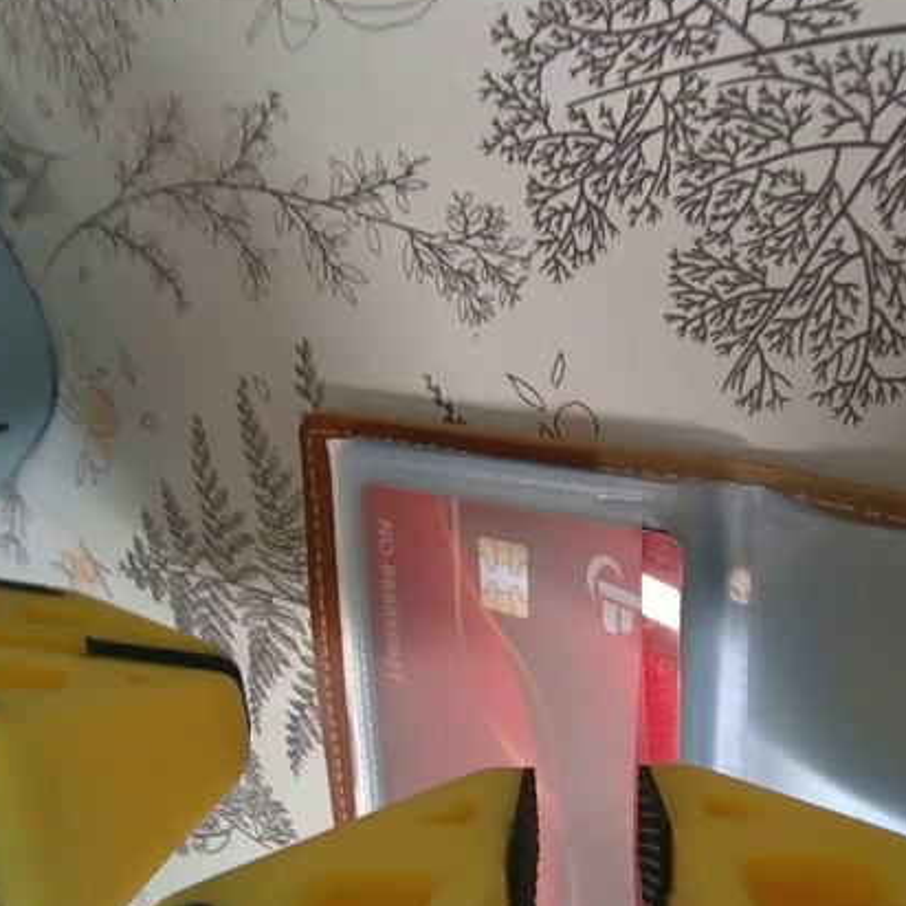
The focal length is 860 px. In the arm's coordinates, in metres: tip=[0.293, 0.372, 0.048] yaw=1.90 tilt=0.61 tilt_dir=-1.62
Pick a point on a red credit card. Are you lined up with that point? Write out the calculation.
Red credit card: pixel (524, 625)
Going straight down, the gripper lands at: (674, 722)
Error right in the image: about -0.024 m
Error up in the image: about 0.008 m
Image right, in the arm's axes = (cos(yaw), sin(yaw)) = (cos(1.90), sin(1.90)) = (-0.323, 0.946)
Image up, in the arm's axes = (-sin(yaw), cos(yaw)) = (-0.946, -0.323)
Move = error right * image right + error up * image up = -0.024 * (-0.323, 0.946) + 0.008 * (-0.946, -0.323) = (0.000, -0.025) m
Target = tip + move = (0.293, 0.372) + (0.000, -0.025) = (0.293, 0.347) m
Distance to move = sqrt(0.000^2 + (-0.025)^2) = 0.025 m
Lined up (within 0.02 m)? 0.025 >= 0.02, so no
